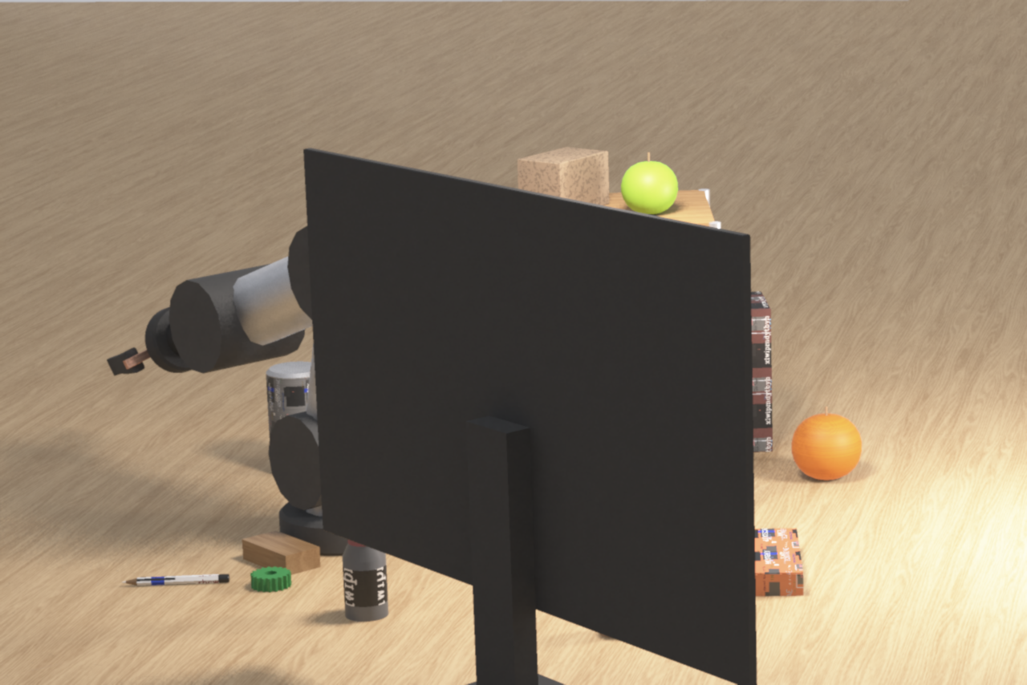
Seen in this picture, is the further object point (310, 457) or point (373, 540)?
point (310, 457)

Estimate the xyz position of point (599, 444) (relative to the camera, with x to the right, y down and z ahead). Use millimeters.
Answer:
(70, 83, 2356)

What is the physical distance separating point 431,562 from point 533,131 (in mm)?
3091

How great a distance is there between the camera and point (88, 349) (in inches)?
155.97

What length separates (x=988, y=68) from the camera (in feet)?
20.325

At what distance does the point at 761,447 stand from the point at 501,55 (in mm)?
3404

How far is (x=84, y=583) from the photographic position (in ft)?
9.709

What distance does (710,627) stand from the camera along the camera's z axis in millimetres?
2285

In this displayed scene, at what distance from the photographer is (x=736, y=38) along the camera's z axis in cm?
678.7

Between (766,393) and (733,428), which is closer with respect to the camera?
(733,428)

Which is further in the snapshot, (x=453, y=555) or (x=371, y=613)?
(x=371, y=613)

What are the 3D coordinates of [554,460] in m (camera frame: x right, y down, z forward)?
(0.034, 0.098, 2.407)

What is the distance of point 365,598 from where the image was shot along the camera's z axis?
9.211ft

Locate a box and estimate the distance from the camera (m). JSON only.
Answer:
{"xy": [567, 174], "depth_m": 3.073}

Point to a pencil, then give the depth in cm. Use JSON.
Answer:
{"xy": [179, 580], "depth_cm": 294.1}

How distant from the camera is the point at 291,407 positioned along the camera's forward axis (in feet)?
10.792

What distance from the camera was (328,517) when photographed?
269.6cm

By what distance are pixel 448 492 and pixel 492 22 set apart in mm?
4798

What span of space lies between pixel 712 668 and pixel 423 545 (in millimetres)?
382
